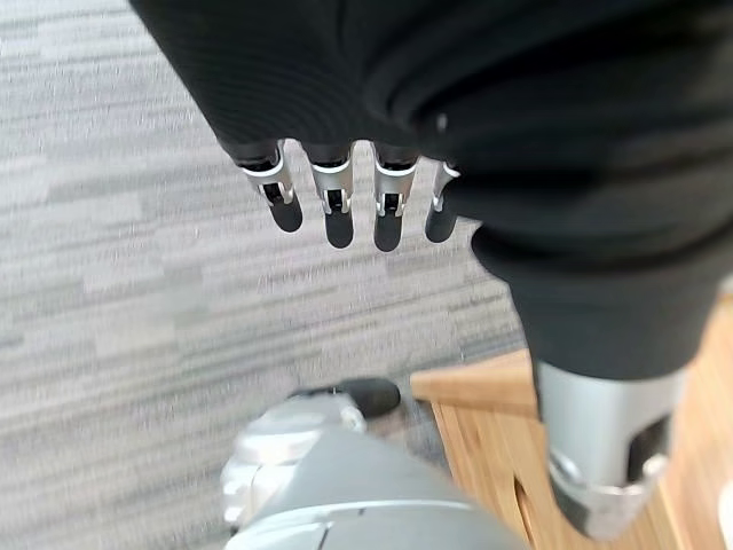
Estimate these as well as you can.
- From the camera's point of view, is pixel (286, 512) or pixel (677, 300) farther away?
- pixel (286, 512)
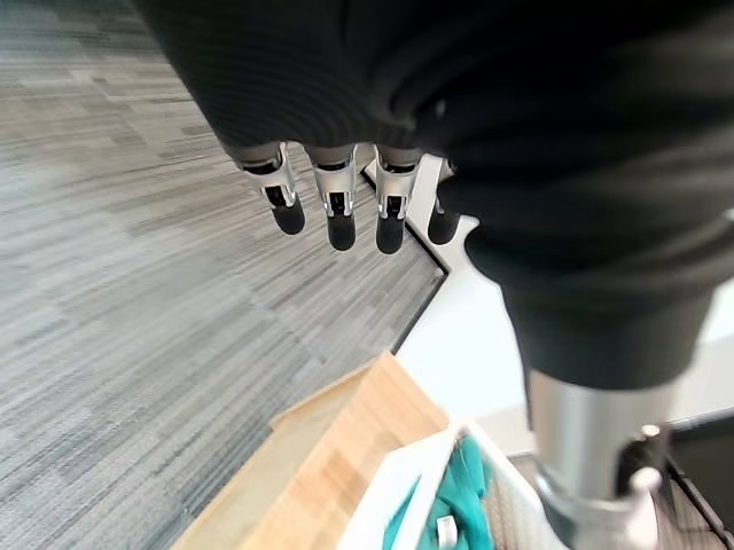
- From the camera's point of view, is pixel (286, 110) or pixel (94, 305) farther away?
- pixel (94, 305)
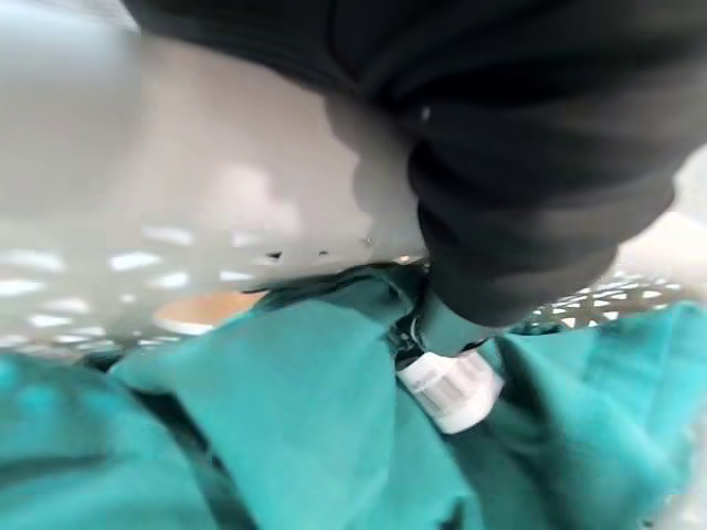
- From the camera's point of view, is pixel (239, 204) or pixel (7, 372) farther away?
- pixel (7, 372)
